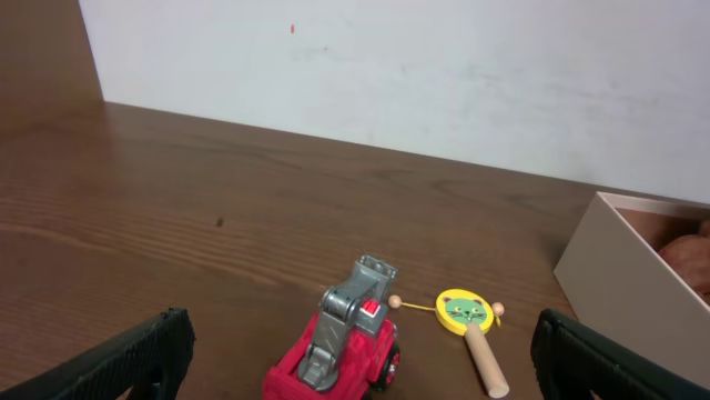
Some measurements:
- How far must I push the gripper forward so the fingertips line up with the truck? No need to be exact.
- 3in forward.
- Tell me the horizontal and vertical moves to align the end effector with the truck. No need to be exact.
- Shift it 0in to the left and 4in down.
